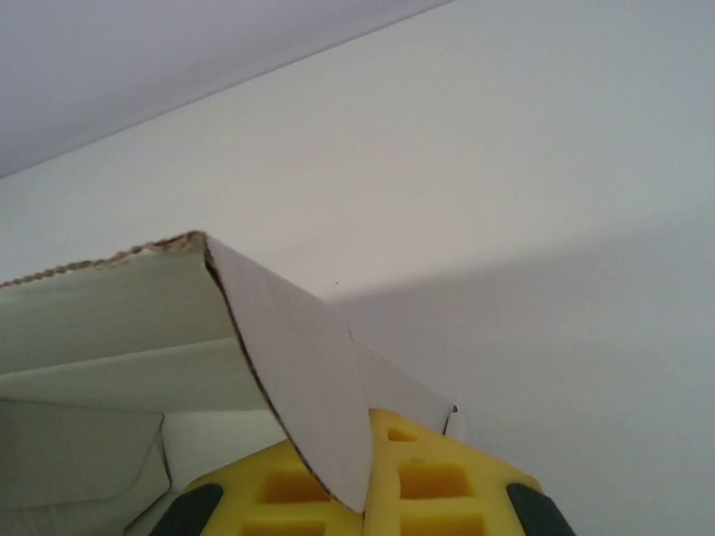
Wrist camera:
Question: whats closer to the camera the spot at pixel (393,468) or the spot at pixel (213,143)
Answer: The spot at pixel (393,468)

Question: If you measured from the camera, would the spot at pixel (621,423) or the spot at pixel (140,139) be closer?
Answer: The spot at pixel (621,423)

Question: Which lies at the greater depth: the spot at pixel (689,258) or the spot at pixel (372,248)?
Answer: The spot at pixel (372,248)

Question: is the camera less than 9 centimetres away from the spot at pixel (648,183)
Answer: No

